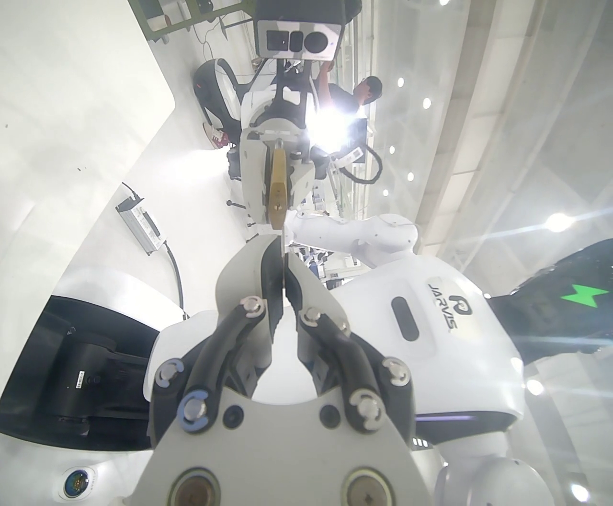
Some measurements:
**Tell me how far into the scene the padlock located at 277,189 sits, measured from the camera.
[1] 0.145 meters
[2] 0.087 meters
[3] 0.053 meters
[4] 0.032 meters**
[1] 0.145 meters

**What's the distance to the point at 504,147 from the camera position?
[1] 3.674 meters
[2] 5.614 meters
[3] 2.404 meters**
[1] 3.674 meters

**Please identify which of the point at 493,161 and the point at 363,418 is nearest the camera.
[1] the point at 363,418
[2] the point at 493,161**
[1] the point at 363,418

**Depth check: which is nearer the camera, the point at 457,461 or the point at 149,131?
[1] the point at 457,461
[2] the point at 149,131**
[1] the point at 457,461

